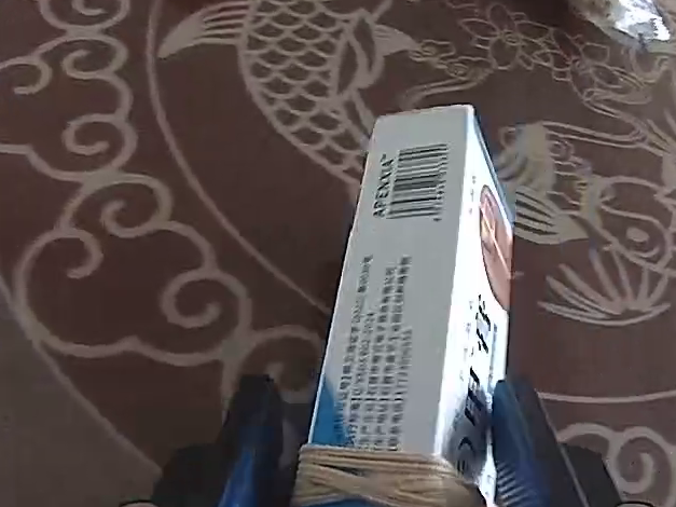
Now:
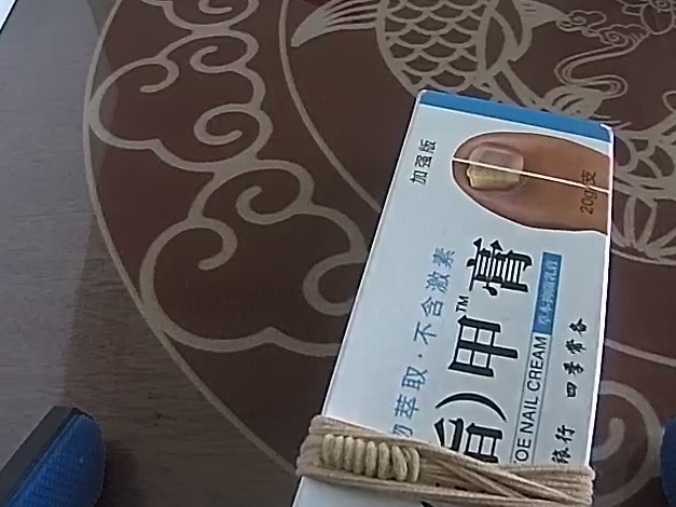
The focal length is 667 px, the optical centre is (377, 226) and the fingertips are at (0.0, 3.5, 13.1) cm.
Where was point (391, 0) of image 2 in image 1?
[256, 16]
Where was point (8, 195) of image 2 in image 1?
out of view
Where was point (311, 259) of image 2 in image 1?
[168, 273]
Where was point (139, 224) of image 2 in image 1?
[13, 230]
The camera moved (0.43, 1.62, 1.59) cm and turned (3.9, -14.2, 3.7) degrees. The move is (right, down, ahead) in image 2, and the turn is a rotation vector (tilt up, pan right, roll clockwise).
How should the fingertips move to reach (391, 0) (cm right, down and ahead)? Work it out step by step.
Match in image 1: (256, 16)
Lens distortion: small
Corrected for the turn = (256, 16) rotated by (-3.9, 14.2, -3.7) degrees = (412, 71)
Parallax in y = 71 - 0 = 71 px
Pixels from centre = 71 - 226 = -155 px
Depth = (focal length * move down - pixels from centre * move ahead) / parallax = (667 * 1.62 - (-155) * 1.59) / 71 = (1080.54 - (-246.45)) / 71 = 1326.99 / 71 = 18.7 cm
Right of the camera ~ 0.4 cm
Down from the camera ~ -6.6 cm
Offset = (right, down, depth) - fingertips = (0.4, -6.6, 18.7) - (0.0, 3.5, 13.1) = (0.4, -10.1, 5.6) cm
Between the fingers? no
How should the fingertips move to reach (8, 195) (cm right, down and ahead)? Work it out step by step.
Match in image 1: out of view, so can't triangulate
Depth ~ 14.9 cm
Right of the camera ~ -9.3 cm
Down from the camera ~ -0.8 cm
Offset = (right, down, depth) - fingertips = (-9.3, -0.8, 14.9) - (0.0, 3.5, 13.1) = (-9.3, -4.3, 1.8) cm
Between the fingers? no
